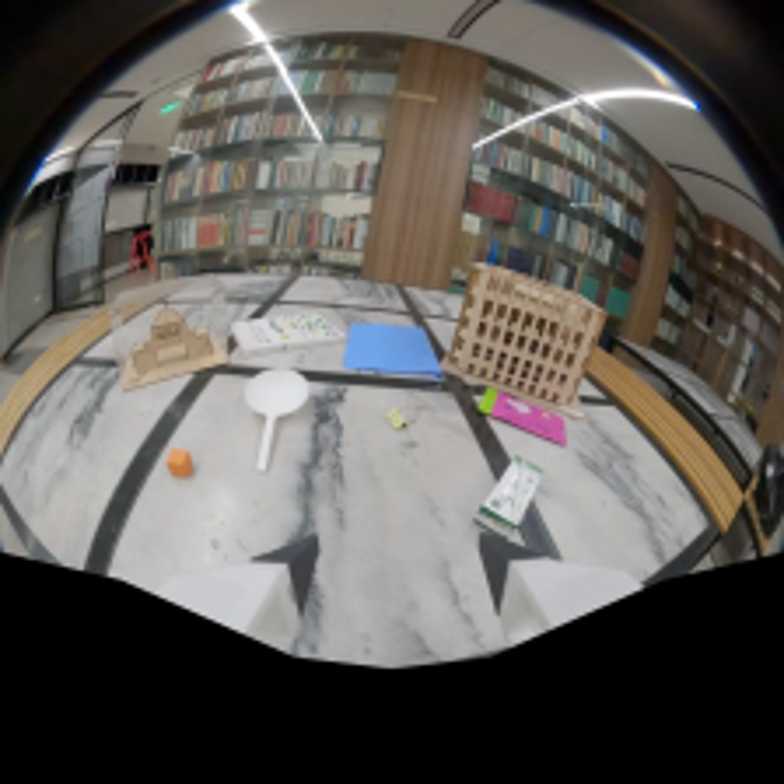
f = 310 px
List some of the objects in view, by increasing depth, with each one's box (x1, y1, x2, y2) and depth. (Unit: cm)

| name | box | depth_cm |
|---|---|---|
| orange cube | [168, 448, 192, 480] | 33.3 |
| green and white packet | [476, 455, 542, 532] | 37.2 |
| white ladle | [245, 371, 308, 472] | 51.7 |
| pink notebook | [490, 392, 567, 444] | 62.8 |
| wooden lattice basket | [441, 266, 606, 416] | 66.5 |
| blue folder | [343, 322, 441, 378] | 79.8 |

